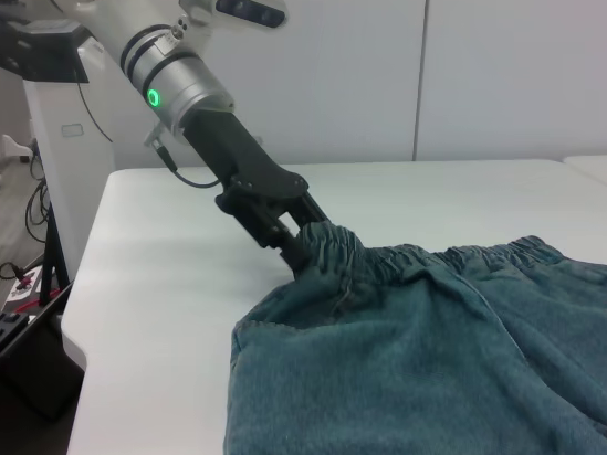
### How much greater is the camera distance to the point at (317, 126) than to the point at (352, 317)? A rough figure will do. Reply in plain English.
Depth difference is 0.38 m.

### Estimate depth: the point at (516, 72). A rough figure will do. Reply in plain English.
It's 0.84 m away.

### How far away does the point at (317, 383) sit from the point where this was shot? A rough figure will do. Reply in plain English.
Close to 0.40 m.

### Guess how far the point at (153, 299) is from the lens. A rough figure will do. Reply in plain English.
About 0.52 m from the camera.

### Find the distance between the point at (511, 12) and the camera. A rough figure will do. Reply in plain English.
Around 0.80 m.

### I want to know how far the point at (431, 59) is from the camera. A rough figure will do. Reply in plain English.
About 0.82 m from the camera.

